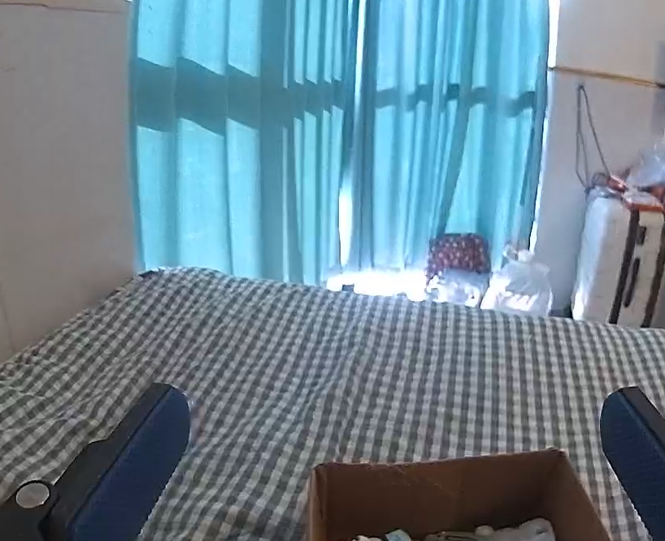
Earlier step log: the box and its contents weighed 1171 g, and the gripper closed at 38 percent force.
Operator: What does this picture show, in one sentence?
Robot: A bedroom seen from between two gripper fingers, with a checked bed, an open box of items in front, closed turquoise curtains behind, and bags and a pale suitcase-like object near the wall.
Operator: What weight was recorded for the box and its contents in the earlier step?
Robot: The box and its contents weighed 1171 g.
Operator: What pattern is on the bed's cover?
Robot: Grey and white checks
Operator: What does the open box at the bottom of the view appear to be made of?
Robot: Brown cardboard
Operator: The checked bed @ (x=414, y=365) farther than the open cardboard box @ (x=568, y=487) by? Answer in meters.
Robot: 0.29
